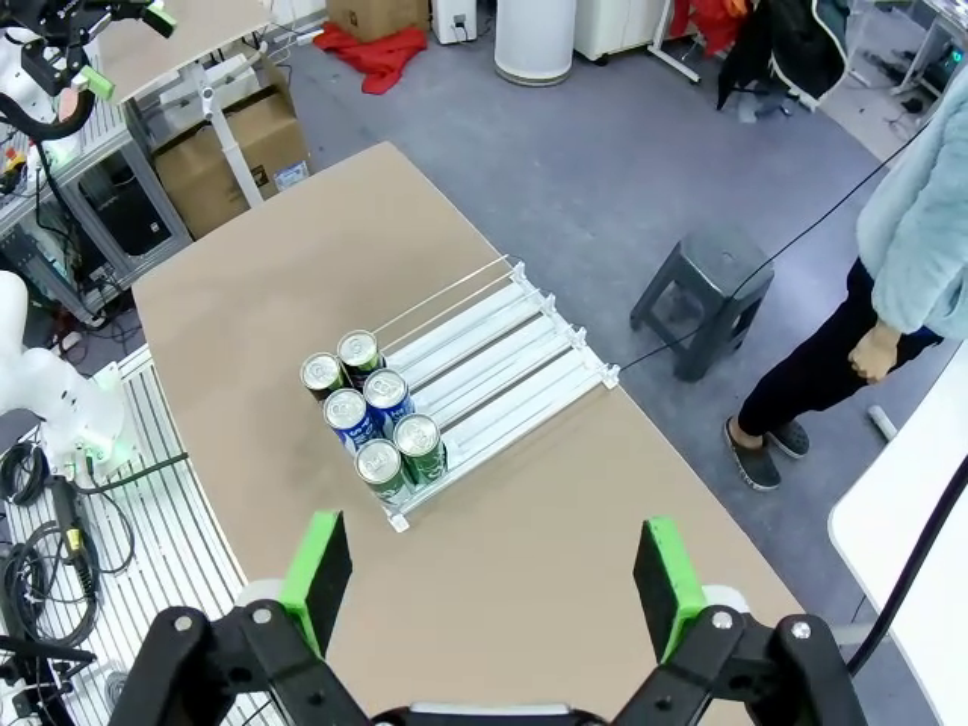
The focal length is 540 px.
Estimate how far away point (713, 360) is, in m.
1.708
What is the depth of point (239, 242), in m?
0.927
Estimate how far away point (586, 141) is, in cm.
228.5
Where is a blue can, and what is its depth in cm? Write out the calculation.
Location: (348, 415)
Endpoints: (334, 430), (367, 408)
Size in pixels = √((367 - 334)² + (430 - 408)²) = 40 px
Actual size ≈ 4.6 cm
Depth = focal length · actual size / size in pixels = 540 · 4.6 / 40 = 62.1 cm
